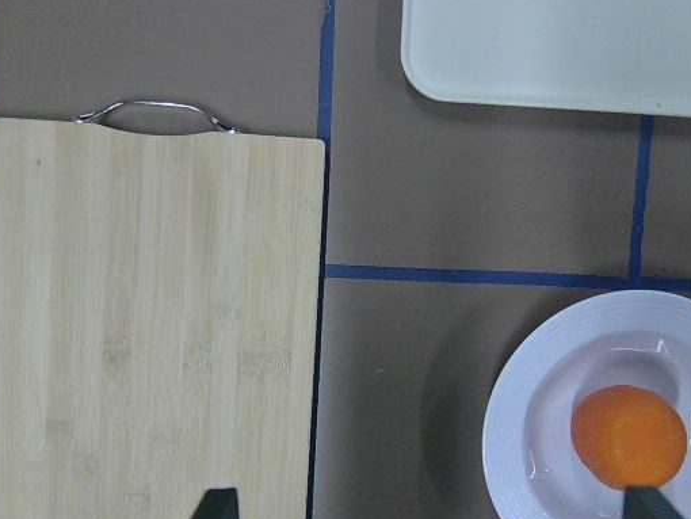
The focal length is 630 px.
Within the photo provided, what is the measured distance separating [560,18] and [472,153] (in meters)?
0.117

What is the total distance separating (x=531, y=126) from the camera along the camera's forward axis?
46.8 centimetres

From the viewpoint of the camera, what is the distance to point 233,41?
46.5 centimetres

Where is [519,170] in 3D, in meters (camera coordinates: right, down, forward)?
(0.131, -0.067, 0.469)

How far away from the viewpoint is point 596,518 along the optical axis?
467 millimetres

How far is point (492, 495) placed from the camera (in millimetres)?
446

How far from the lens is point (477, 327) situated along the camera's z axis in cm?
47.5

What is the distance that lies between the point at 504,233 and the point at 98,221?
0.974 ft

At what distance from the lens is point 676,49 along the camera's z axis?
1.518ft

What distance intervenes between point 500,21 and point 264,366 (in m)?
0.307

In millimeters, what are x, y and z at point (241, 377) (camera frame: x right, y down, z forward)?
(-76, 87, 463)

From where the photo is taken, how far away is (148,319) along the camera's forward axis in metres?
0.461

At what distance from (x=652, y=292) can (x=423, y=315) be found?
16.5 cm

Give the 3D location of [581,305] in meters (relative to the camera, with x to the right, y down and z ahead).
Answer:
(0.169, 0.033, 0.440)

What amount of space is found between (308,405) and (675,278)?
0.298 metres

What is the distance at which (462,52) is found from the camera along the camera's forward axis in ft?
1.515

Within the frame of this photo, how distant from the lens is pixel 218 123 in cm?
46.5

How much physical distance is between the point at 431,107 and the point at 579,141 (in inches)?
4.52
